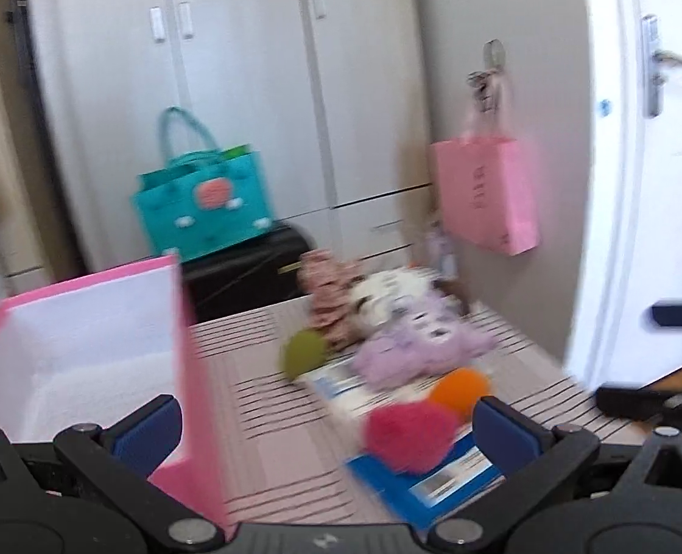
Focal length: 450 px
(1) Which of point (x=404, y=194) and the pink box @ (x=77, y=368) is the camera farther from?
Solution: point (x=404, y=194)
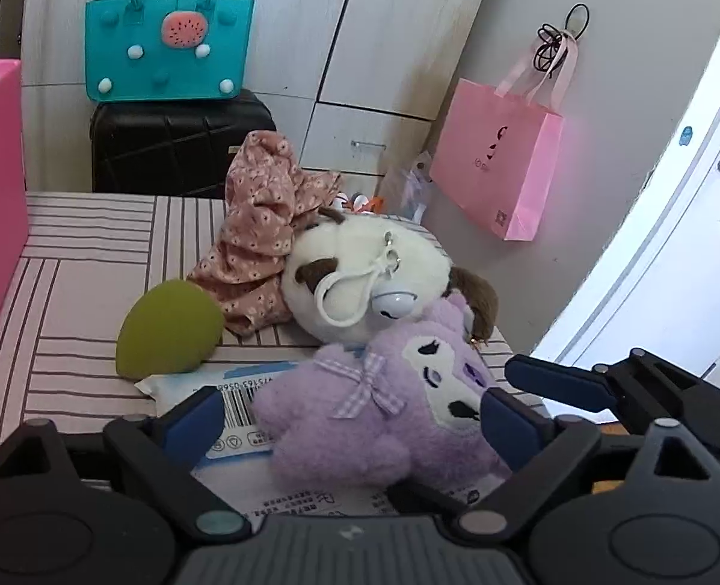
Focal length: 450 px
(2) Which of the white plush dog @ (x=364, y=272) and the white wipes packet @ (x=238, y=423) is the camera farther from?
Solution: white plush dog
